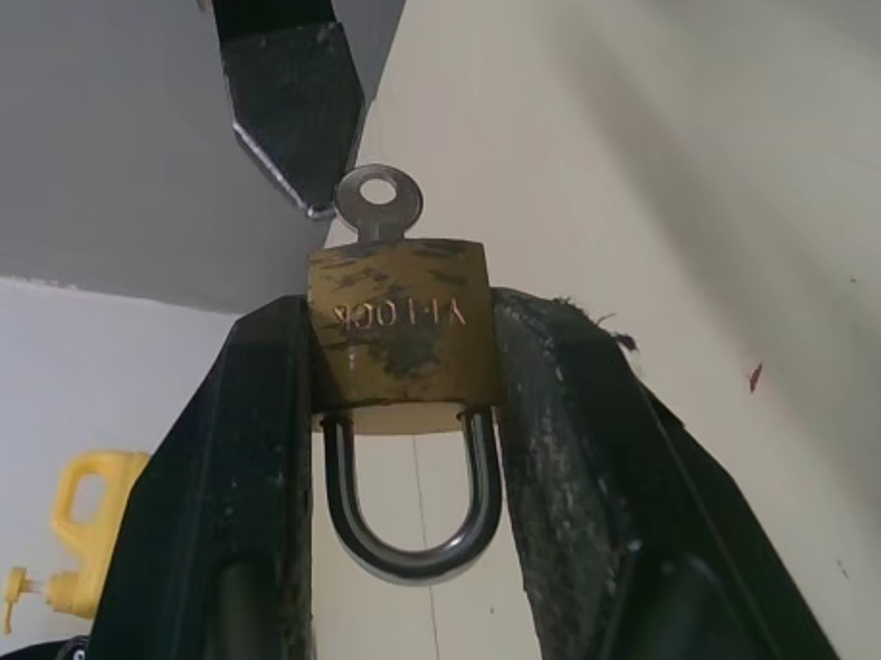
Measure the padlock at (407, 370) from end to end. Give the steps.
True span ≈ 5.8 cm
Edges: (397, 170), (418, 581)
Span in the image = √((418 − 397)² + (581 − 170)²) = 412 px
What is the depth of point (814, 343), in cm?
15.5
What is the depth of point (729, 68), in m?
0.193
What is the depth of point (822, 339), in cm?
15.2
